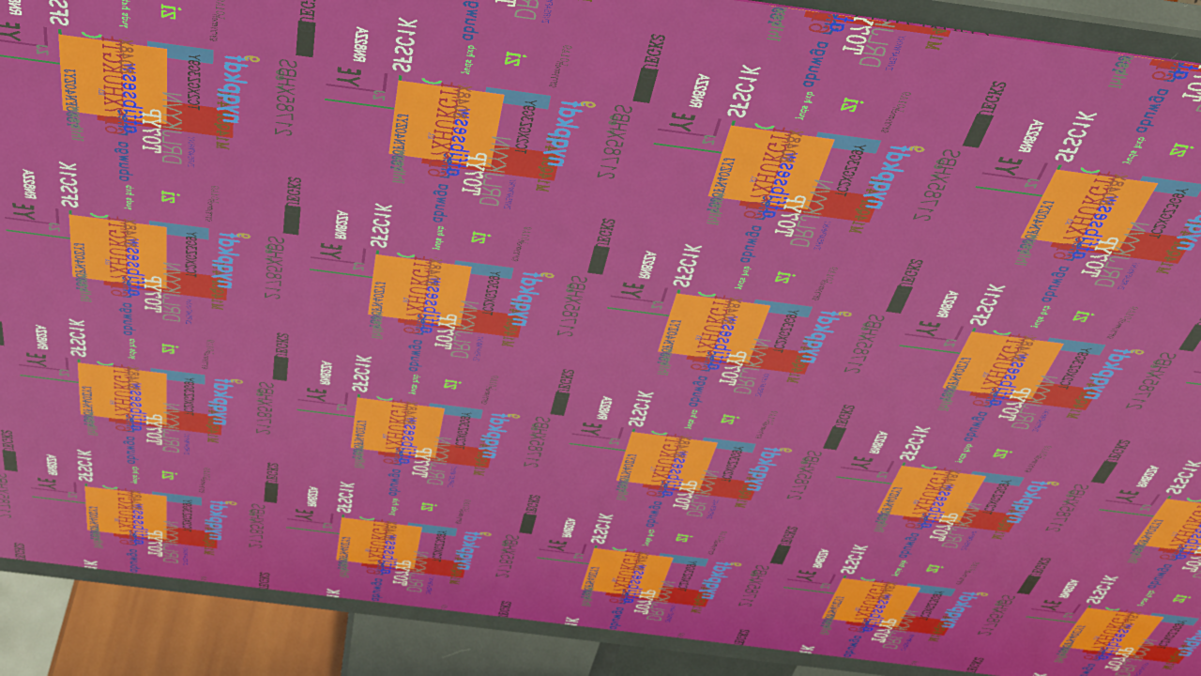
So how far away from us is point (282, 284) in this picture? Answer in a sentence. Along the camera's viewing axis, point (282, 284) is 63.5 centimeters out.
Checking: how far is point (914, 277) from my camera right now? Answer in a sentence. The distance between the lens and point (914, 277) is 61.3 centimeters.
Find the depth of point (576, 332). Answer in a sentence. Relative to the camera, point (576, 332) sits at a depth of 64.5 centimeters.
